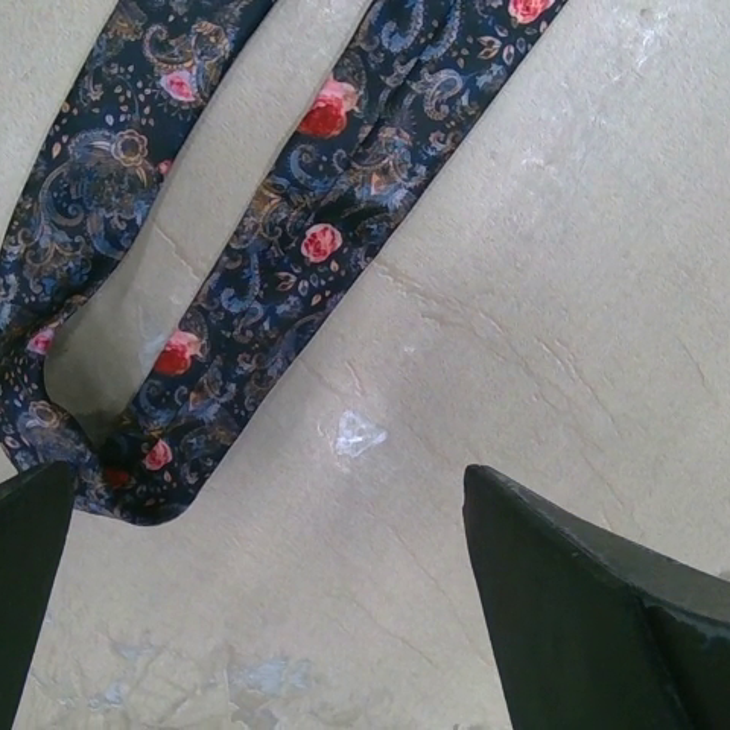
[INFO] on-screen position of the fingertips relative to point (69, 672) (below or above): Above
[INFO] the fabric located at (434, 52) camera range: 17.9 cm
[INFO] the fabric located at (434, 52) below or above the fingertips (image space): Above
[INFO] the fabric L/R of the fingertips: Right
